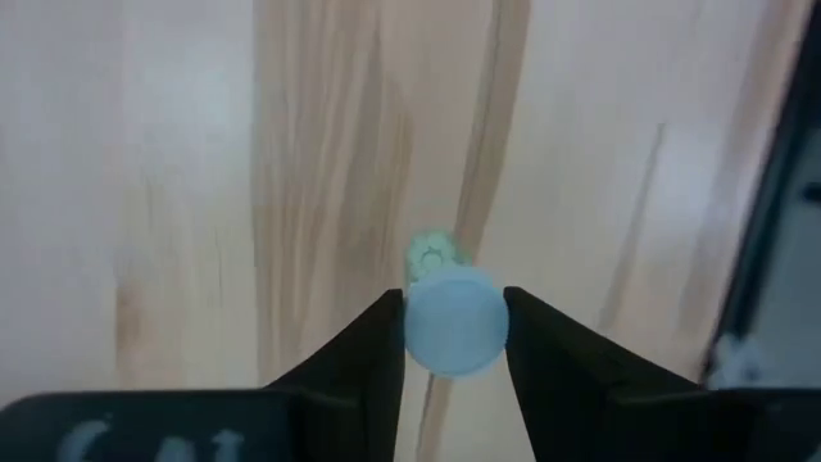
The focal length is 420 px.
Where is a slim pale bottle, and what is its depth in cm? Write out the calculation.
Location: (452, 320)
Edge pixels: (456, 266), (456, 376)
Apparent span = 376 − 266 = 110 px
True span ≈ 2.9 cm
Distance from the camera = focal length × true span / apparent span = 420 × 2.9 / 110 = 11.1 cm
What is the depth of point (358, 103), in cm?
16.4
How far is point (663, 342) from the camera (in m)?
0.206
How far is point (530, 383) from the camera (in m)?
0.084
